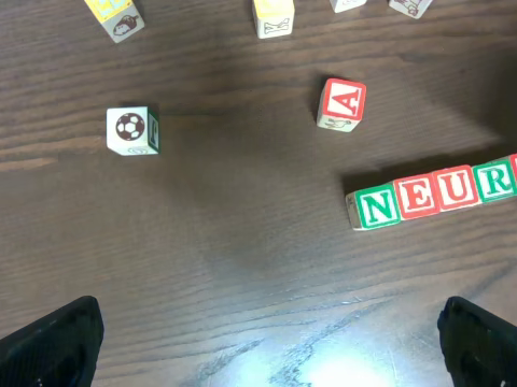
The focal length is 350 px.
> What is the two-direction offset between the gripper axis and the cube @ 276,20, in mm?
The sideways and vertical offset from the gripper's axis to the cube @ 276,20 is 7 millimetres right and 74 millimetres up.
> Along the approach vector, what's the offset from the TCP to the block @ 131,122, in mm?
Only counting the approach direction, the block @ 131,122 is forward of the fingertip plane by 180 millimetres.
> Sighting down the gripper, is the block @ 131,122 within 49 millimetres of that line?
no
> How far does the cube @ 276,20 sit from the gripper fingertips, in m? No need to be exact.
The cube @ 276,20 lies roughly 0.25 metres from the fingertips.
